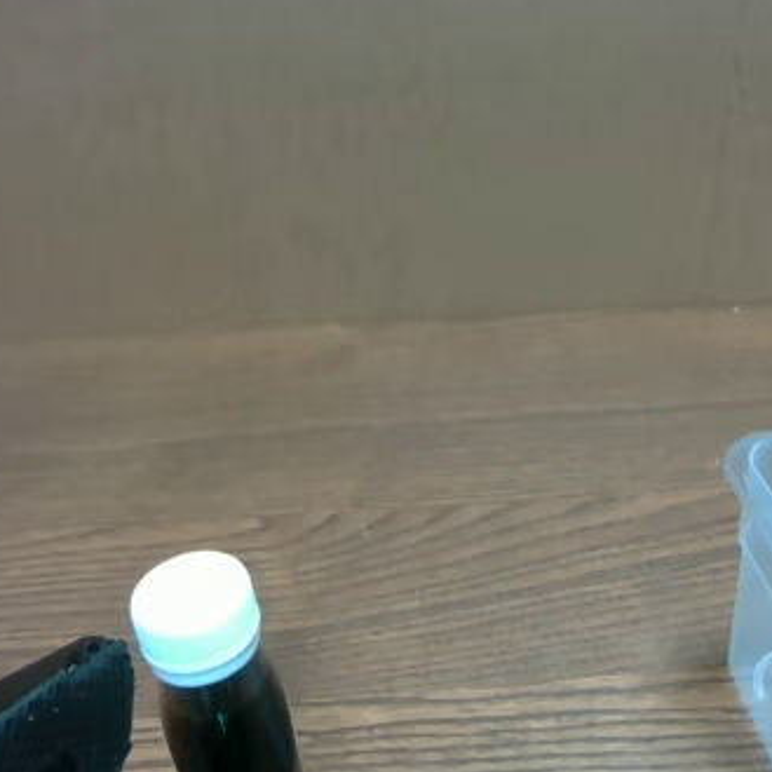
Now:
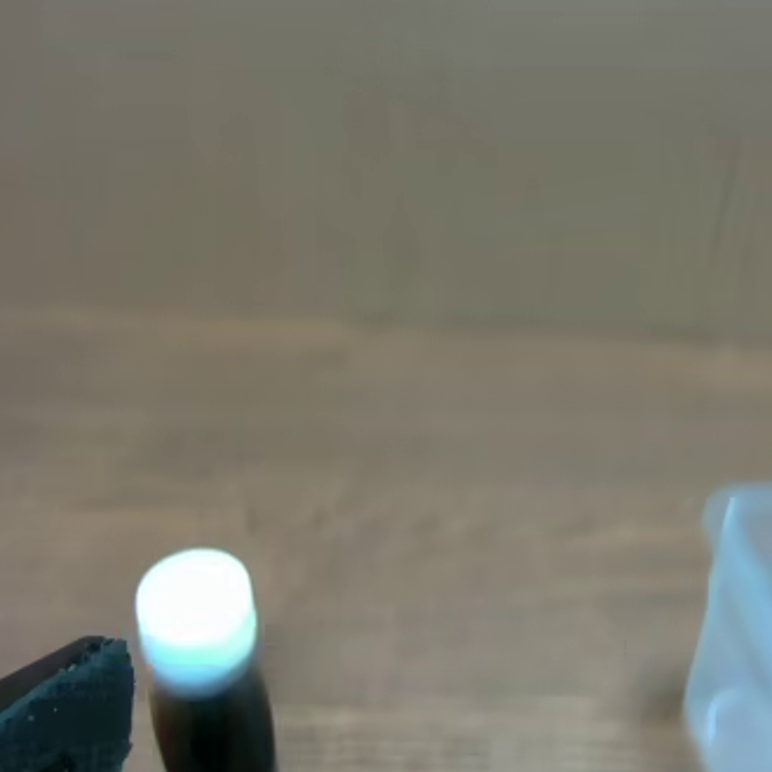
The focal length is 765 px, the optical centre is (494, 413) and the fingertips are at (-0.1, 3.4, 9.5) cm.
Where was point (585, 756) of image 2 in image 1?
[628, 735]
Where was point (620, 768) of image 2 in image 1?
[666, 744]
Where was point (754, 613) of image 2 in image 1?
out of view
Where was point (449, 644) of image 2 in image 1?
[476, 629]
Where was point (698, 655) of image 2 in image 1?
[736, 616]
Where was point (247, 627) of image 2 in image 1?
[250, 621]
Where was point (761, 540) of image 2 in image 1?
out of view
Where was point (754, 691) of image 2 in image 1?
out of view
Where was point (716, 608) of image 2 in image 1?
[750, 565]
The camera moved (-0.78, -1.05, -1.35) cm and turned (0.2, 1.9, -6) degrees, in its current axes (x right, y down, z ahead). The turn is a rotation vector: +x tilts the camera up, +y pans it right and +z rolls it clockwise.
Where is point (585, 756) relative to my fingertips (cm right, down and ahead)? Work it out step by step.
In image 1: (628, 735)
Lens distortion: small
Corrected for the turn = (628, 735) rotated by (-0.2, -1.9, 6) degrees = (568, 748)
Parallax in x = 568 - 585 = -17 px
Pixels from centre = 568 - 494 = 74 px
Depth = (focal length * move right - pixels from centre * move ahead) / parallax = (765 * (-0.78) - 74 * (-1.35)) / (-17) = (-596.7 - (-99.9)) / (-17) = -496.8 / (-17) = 29.2 cm
Right of the camera = (x - centre x) * depth / focal length = (585 - 494) * 29.2 / 765 = 3.5 cm
Down from the camera = (y - centre y) * depth / focal length = (756 - 413) * 29.2 / 765 = 13.1 cm
From the fingertips = (right, down, depth) - fingertips = (3.5, 13.1, 29.2) - (-0.1, 3.4, 9.5) = (3.6, 9.7, 19.7) cm
Is that point where the fingertips would close? no
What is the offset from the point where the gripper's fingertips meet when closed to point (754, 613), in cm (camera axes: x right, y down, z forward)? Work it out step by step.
In image 1: out of view, so can't triangulate
Depth by eye: about 23.8 cm
Right of the camera = (x - centre x) * depth / focal length = (754 - 494) * 23.8 / 765 = 8.1 cm
Down from the camera = (y - centre y) * depth / focal length = (613 - 413) * 23.8 / 765 = 6.2 cm
From the fingertips = (right, down, depth) - fingertips = (8.1, 6.2, 23.8) - (-0.1, 3.4, 9.5) = (8.2, 2.8, 14.3) cm
Is that point where the fingertips would close? no
